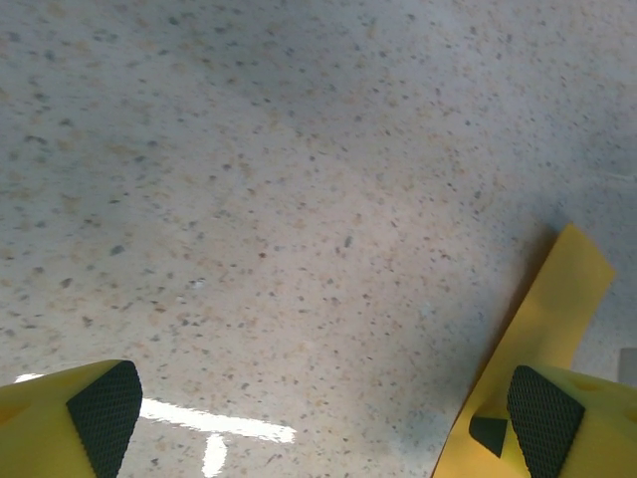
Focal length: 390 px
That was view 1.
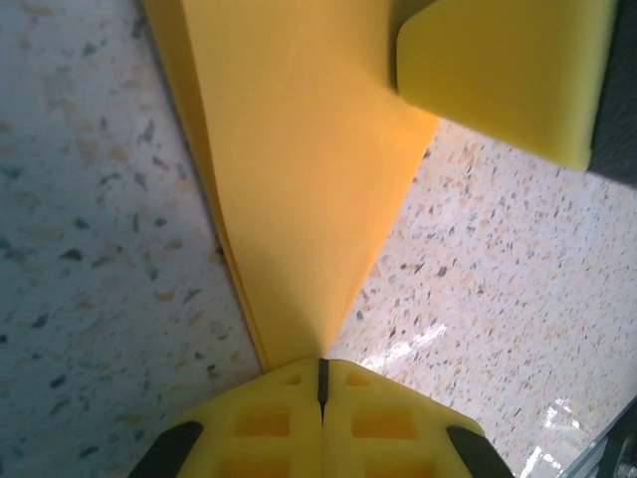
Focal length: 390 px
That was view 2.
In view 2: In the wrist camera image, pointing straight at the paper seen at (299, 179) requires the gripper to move up.
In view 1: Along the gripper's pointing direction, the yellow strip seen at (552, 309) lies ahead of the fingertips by 14 centimeters.
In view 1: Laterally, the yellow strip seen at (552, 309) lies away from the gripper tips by 15 centimeters to the right.
